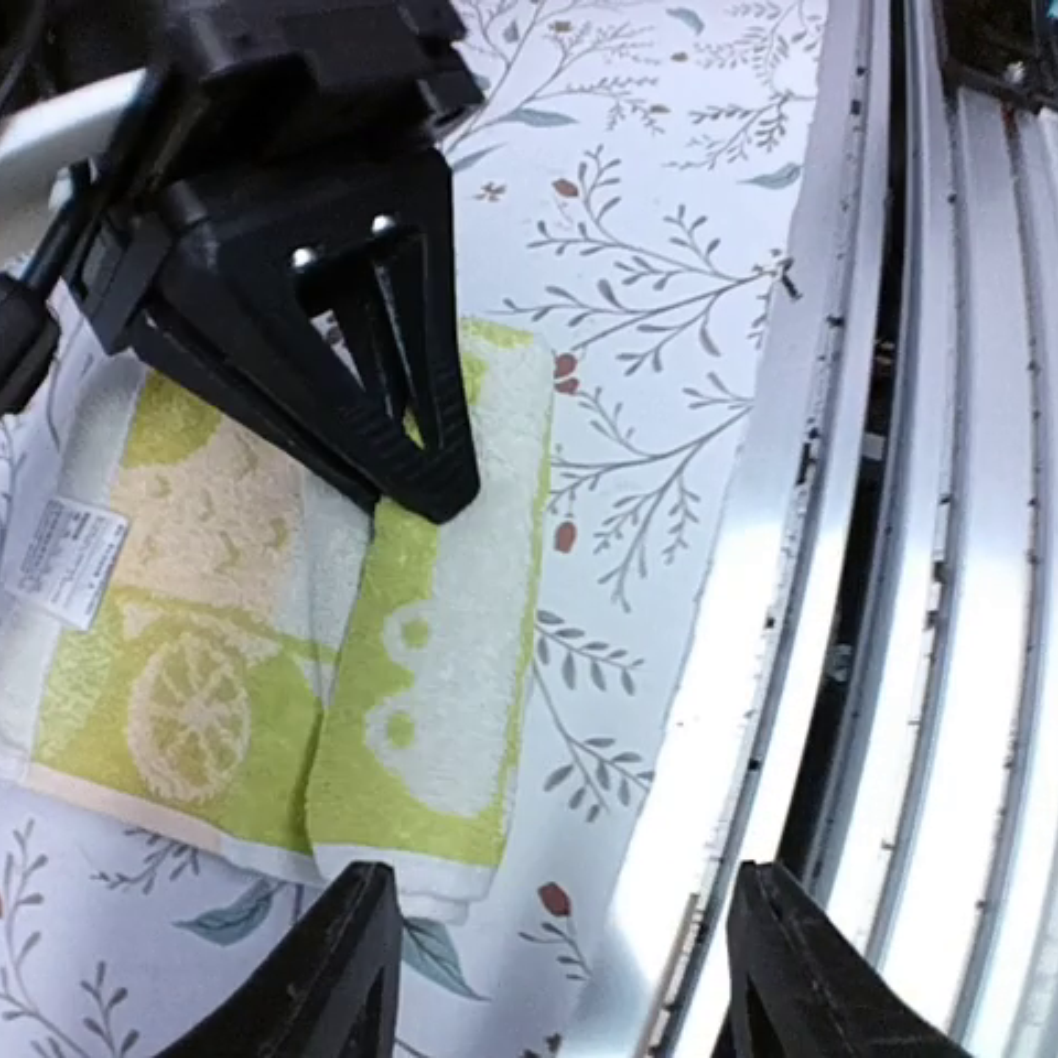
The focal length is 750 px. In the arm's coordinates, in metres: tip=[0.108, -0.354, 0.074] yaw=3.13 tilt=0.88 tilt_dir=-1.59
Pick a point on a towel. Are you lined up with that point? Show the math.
Towel: at (287, 695)
Spot straight below the gripper: (563, 879)
Error right in the picture ≈ -0.062 m
Error up in the picture ≈ 0.039 m
Picture right, in the arm's axes = (cos(yaw), sin(yaw)) = (cos(3.13), sin(3.13)) = (-1.000, 0.012)
Picture up, in the arm's axes = (-sin(yaw), cos(yaw)) = (-0.012, -1.000)
Move = error right × picture right + error up × picture up = -0.062 × (-1.000, 0.012) + 0.039 × (-0.012, -1.000) = (0.062, -0.040) m
New position = tip + move = (0.108, -0.354) + (0.062, -0.040) = (0.170, -0.394) m
Length of the move = √(0.062² + (-0.040)²) = 0.074 m
Lined up (within 0.02 m)? 0.074 ≥ 0.02, so no
